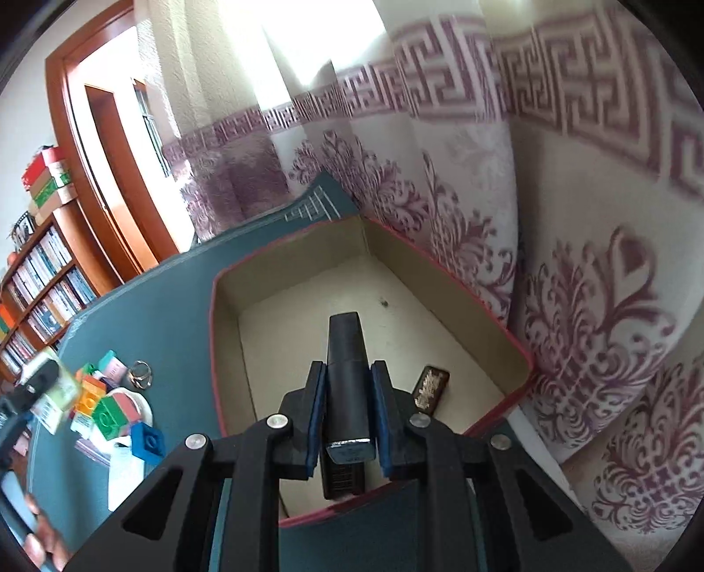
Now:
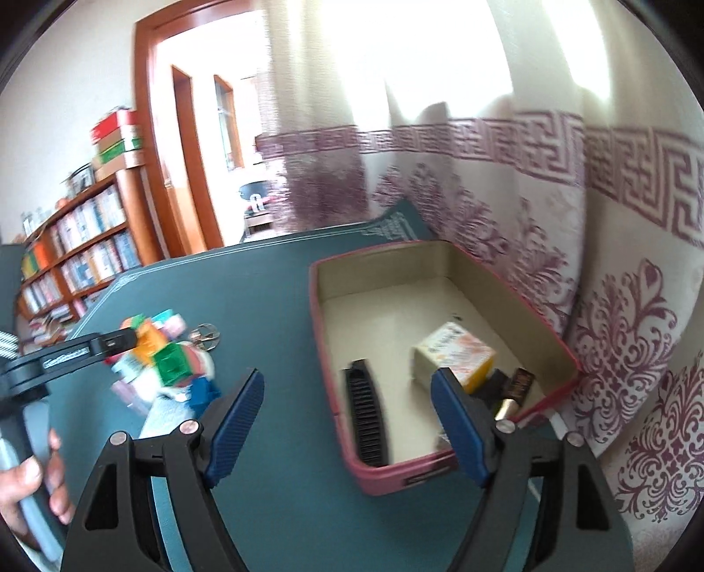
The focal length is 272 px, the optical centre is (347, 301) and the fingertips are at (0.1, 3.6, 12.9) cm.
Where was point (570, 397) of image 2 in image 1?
[526, 396]
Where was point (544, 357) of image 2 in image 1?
[490, 348]
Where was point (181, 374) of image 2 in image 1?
[119, 425]
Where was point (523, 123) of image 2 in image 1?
[400, 50]
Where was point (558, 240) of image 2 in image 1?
[476, 200]
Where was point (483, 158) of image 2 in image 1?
[380, 110]
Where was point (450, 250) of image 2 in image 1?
[365, 224]
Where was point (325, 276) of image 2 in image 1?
[231, 290]
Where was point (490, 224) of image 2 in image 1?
[405, 185]
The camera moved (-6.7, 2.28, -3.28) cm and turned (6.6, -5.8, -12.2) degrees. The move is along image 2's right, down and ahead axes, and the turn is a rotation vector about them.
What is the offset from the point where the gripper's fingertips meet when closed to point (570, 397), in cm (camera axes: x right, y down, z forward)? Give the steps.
Match in image 1: (526, 396)
Lens distortion: too large to triangulate
Depth ≈ 15.2 cm
Right of the camera ≈ 17.9 cm
Down from the camera ≈ 7.7 cm
From the fingertips = (right, down, depth) - fingertips = (17.9, 7.7, 15.2) - (0.1, 3.6, 12.9) = (17.8, 4.1, 2.3) cm
Would the fingertips close on that exact spot? no
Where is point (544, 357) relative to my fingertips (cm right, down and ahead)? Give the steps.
Match in image 1: (490, 348)
Lens distortion: too large to triangulate
Depth ≈ 18.3 cm
Right of the camera ≈ 16.9 cm
Down from the camera ≈ 4.8 cm
From the fingertips = (right, down, depth) - fingertips = (16.9, 4.8, 18.3) - (0.1, 3.6, 12.9) = (16.8, 1.2, 5.4) cm
Would the fingertips close on that exact spot? no
